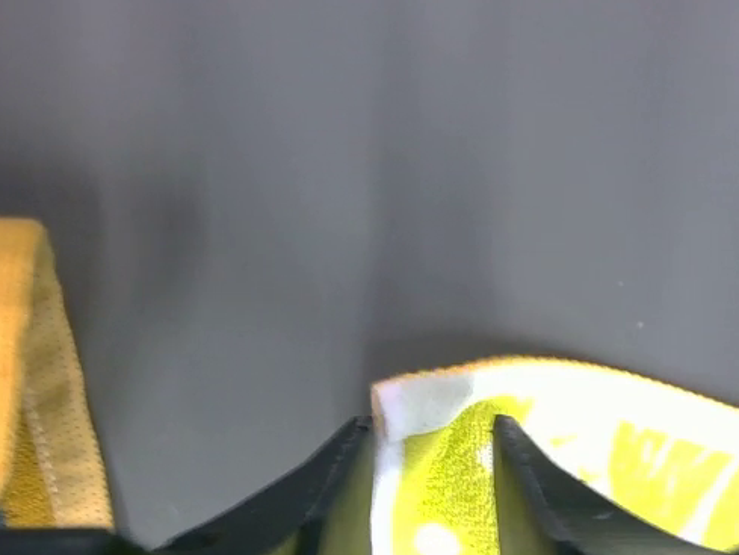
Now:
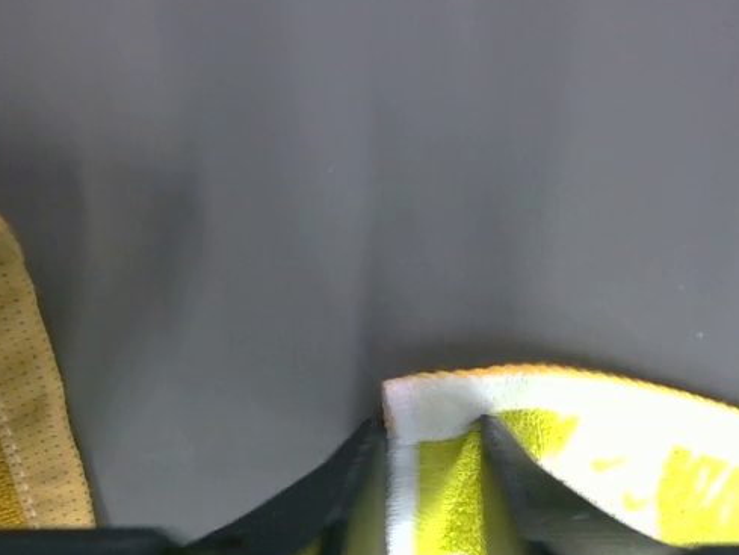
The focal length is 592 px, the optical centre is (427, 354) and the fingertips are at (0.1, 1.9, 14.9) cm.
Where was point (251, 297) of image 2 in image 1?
[250, 296]
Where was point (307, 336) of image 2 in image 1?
[302, 332]
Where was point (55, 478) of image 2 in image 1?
[75, 457]
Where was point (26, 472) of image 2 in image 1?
[50, 452]
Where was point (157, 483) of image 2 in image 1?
[165, 462]
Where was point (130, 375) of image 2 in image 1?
[142, 365]
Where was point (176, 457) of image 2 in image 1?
[181, 438]
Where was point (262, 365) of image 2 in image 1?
[260, 357]
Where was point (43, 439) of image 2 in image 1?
[65, 421]
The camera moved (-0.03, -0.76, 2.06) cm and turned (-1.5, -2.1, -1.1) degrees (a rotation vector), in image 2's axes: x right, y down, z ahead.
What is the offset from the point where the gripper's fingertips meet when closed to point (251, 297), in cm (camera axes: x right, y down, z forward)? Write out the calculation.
Same point in image 1: (250, 296)
Lens distortion: small
Without the rotation = (250, 296) rotated by (1.5, 2.1, 1.1) degrees = (274, 278)
Shift in x = 274 - 251 = 23 px
Pixels from centre = 274 - 427 = -153 px
Depth = (focal length · move right - pixels from centre · move ahead) / shift = (592 · (-0.03) - (-153) · 2.06) / 23 = (-17.76 - (-315.18)) / 23 = 297.42 / 23 = 12.9 cm
Right of the camera = (x - centre x) · depth / focal length = (251 - 427) · 12.9 / 592 = -3.8 cm
Down from the camera = (y - centre y) · depth / focal length = (297 - 354) · 12.9 / 592 = -1.2 cm
Offset = (right, down, depth) - fingertips = (-3.8, -1.2, 12.9) - (0.1, 1.9, 14.9) = (-3.9, -3.1, -2.0) cm
Between the fingers? no
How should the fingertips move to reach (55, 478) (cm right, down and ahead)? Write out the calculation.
Same point in image 1: (75, 457)
Lens distortion: small
Without the rotation = (75, 457) rotated by (1.5, 2.1, 1.1) degrees = (103, 433)
Shift in x = 103 - 55 = 48 px
Pixels from centre = 103 - 427 = -324 px
Depth = (focal length · move right - pixels from centre · move ahead) / shift = (592 · (-0.03) - (-324) · 2.06) / 48 = (-17.76 - (-667.44)) / 48 = 649.68 / 48 = 13.5 cm
Right of the camera = (x - centre x) · depth / focal length = (55 - 427) · 13.5 / 592 = -8.5 cm
Down from the camera = (y - centre y) · depth / focal length = (478 - 354) · 13.5 / 592 = 2.8 cm
Offset = (right, down, depth) - fingertips = (-8.5, 2.8, 13.5) - (0.1, 1.9, 14.9) = (-8.6, 0.9, -1.4) cm
Between the fingers? no
